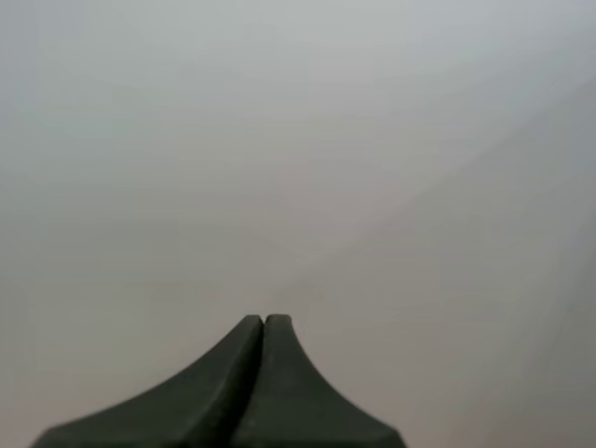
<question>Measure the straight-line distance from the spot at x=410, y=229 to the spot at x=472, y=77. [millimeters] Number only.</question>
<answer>177</answer>
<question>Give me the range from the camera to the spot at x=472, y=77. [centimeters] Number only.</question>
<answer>40.9</answer>
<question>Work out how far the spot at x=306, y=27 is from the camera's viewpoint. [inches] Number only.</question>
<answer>15.9</answer>
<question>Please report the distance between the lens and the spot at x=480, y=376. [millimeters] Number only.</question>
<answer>507</answer>
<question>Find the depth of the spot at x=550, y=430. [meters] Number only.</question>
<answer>0.523</answer>
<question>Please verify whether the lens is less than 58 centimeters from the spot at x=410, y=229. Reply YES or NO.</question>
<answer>YES</answer>
